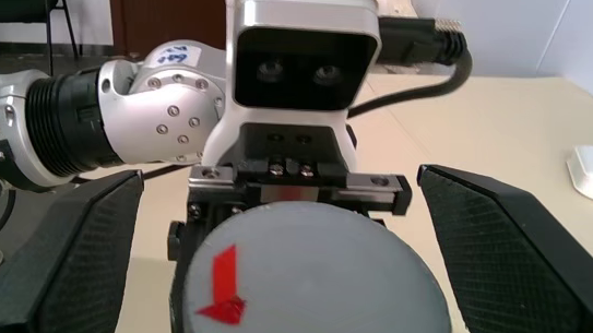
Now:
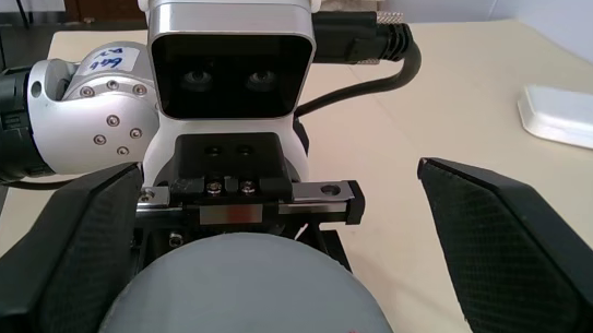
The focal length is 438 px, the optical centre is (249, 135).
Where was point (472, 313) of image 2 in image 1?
on the gripper
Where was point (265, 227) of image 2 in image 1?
hidden
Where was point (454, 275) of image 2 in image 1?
on the gripper
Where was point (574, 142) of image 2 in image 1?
out of view
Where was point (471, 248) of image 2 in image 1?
on the gripper
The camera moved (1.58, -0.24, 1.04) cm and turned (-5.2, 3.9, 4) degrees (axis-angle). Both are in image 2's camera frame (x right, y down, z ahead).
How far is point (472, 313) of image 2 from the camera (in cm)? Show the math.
Same point in image 1: it moves with the camera, so can't triangulate
Depth by eye ≈ 8.1 cm
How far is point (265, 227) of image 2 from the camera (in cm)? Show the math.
Same point in image 1: hidden, so can't triangulate
Depth by eye ≈ 13.9 cm
